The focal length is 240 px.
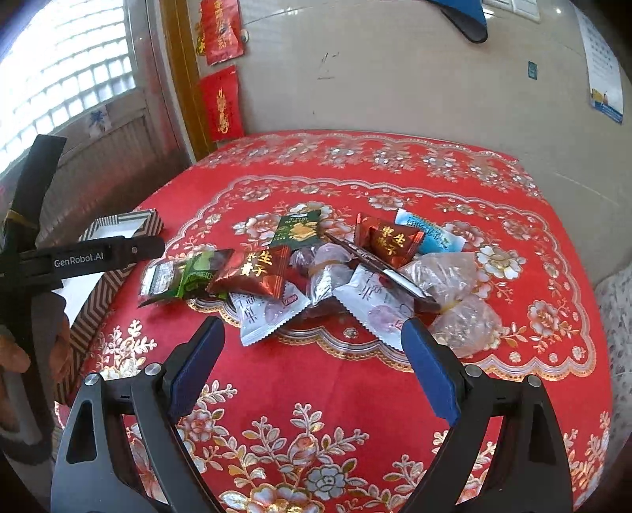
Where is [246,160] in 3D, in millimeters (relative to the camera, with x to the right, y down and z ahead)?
(-151, -223, 510)

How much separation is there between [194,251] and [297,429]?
24.4 cm

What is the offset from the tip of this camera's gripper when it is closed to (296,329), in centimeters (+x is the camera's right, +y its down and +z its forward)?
(-1.5, 2.4, 7.1)

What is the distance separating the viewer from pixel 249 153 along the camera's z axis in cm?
55.0

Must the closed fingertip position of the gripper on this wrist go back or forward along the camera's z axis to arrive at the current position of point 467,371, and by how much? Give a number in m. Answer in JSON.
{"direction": "back", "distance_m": 0.062}

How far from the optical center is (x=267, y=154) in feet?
1.71

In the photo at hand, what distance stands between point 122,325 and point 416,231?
0.34 metres

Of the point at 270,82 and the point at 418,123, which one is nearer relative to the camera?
the point at 418,123

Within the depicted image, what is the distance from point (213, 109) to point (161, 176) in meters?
0.29

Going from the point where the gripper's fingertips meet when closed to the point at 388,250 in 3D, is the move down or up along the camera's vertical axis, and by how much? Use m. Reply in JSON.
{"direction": "up", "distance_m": 0.043}

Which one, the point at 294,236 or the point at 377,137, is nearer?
the point at 294,236

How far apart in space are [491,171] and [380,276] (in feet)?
1.36

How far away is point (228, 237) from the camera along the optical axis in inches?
11.98

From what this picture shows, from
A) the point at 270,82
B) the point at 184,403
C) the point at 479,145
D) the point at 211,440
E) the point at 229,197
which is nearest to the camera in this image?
the point at 184,403

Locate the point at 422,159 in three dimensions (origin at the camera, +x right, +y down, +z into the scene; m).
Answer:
(0.219, -0.198, 0.424)

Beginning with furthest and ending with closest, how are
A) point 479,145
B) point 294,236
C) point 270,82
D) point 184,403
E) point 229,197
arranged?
1. point 270,82
2. point 479,145
3. point 229,197
4. point 294,236
5. point 184,403

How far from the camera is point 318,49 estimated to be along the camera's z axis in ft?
1.54

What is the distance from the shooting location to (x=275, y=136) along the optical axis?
62.9 cm

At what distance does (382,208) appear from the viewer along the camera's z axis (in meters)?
0.31

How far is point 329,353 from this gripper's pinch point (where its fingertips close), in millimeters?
65

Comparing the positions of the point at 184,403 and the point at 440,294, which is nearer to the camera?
the point at 184,403

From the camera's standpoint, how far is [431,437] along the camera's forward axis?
0.12m

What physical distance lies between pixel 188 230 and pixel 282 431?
0.30 m

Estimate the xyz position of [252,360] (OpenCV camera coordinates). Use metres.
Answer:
(-0.049, 0.083, 0.182)

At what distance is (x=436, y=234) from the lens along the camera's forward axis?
0.23 metres

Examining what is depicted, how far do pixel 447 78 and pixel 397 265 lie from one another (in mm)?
546

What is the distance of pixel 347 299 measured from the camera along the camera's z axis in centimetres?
15.3
